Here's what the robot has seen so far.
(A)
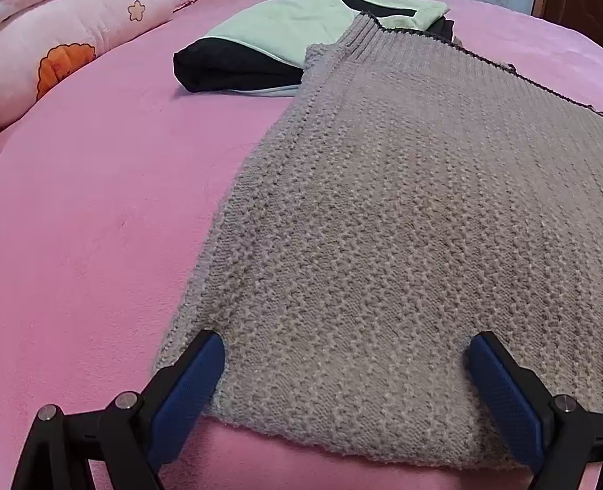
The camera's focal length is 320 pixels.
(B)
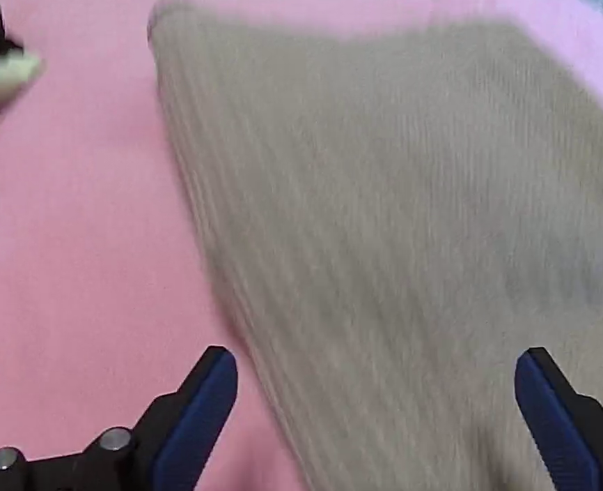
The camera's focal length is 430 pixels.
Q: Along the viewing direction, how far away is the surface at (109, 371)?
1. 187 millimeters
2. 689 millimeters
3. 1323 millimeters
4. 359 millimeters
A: 1.
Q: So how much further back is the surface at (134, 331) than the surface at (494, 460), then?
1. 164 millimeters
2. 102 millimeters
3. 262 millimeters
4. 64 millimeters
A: 4.
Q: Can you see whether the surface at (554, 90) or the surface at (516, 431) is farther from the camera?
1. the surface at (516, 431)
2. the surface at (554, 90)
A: 2.
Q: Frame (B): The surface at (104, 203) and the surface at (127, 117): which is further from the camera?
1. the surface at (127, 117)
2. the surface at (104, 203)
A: 1.
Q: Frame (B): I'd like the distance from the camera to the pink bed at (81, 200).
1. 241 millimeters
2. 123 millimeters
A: 1.
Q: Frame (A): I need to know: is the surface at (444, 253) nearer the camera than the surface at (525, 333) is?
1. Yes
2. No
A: 2.
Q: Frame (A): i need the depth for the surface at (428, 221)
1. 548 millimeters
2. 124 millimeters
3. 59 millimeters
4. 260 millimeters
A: 2.
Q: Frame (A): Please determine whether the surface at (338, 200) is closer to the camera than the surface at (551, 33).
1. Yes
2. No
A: 1.
